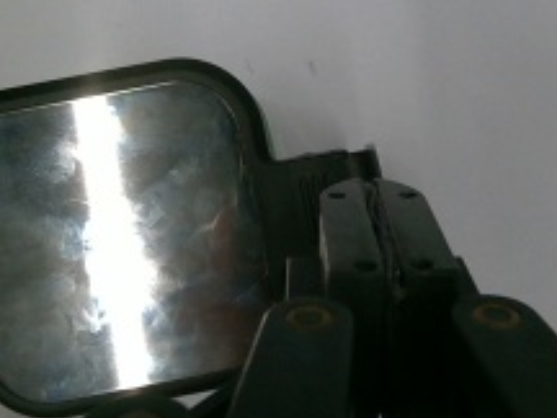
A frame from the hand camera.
> What distance is there between the spot at 259,362 and the lid seen at 99,238?
A) 2.8 inches B) 4.3 inches
A
> how about the lid seen at 99,238, is it farther than 12 inches from the camera
A) Yes B) No
B
> Depth to the spot at 517,316, please.
A) 6.1 inches B) 4.1 inches C) 2.7 inches
C
> Check whether the distance from the camera to the spot at 68,256 exceeds 8 inches.
A) No B) Yes
A
> What's the extra depth of the spot at 16,362 beyond the spot at 290,362?
A) 2.6 inches B) 6.0 inches C) 3.9 inches D) 1.7 inches
A
> How far into the scene is the spot at 9,68, counting from the camera?
A) 8.1 inches B) 4.5 inches
A
> Quick check: how far is the spot at 517,316 from the spot at 3,287?
A) 4.2 inches B) 16.2 inches C) 32.0 inches D) 8.2 inches
A
> Distance of the spot at 9,68 relative to the spot at 290,362?
A) 15.2 inches B) 31.7 inches C) 7.3 inches D) 66.0 inches
C
